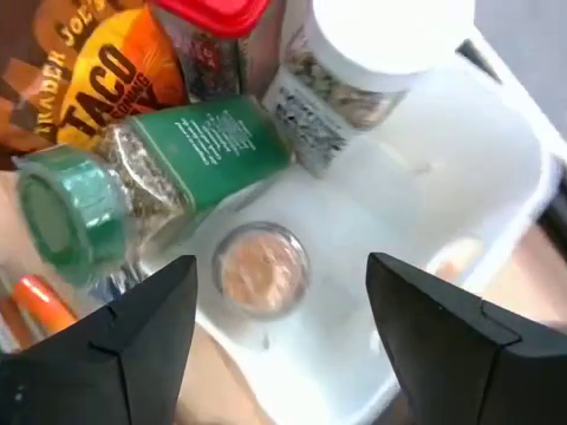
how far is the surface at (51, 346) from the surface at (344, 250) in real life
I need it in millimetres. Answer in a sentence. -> A straight line from the surface at (344, 250) to the surface at (51, 346) would be 163 millimeters long.
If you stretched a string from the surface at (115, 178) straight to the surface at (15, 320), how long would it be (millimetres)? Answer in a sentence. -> The 3D distance between the surface at (115, 178) and the surface at (15, 320) comes to 127 millimeters.
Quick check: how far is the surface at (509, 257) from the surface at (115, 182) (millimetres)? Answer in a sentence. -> The real-world distance between the surface at (509, 257) and the surface at (115, 182) is approximately 200 millimeters.
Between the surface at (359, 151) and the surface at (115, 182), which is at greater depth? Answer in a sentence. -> Of the surface at (359, 151) and the surface at (115, 182), the more remote from the camera is the surface at (359, 151).
